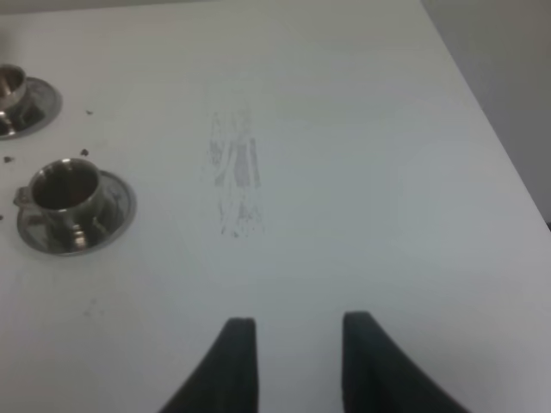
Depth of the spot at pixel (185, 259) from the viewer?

approx. 43.6 cm

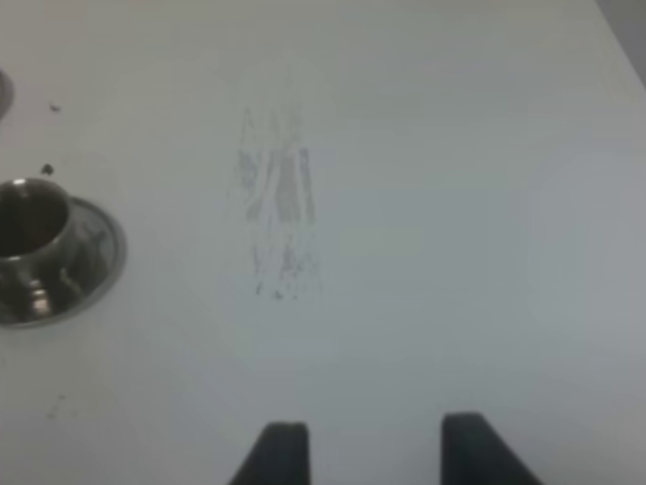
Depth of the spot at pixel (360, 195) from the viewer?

approx. 50.5 cm

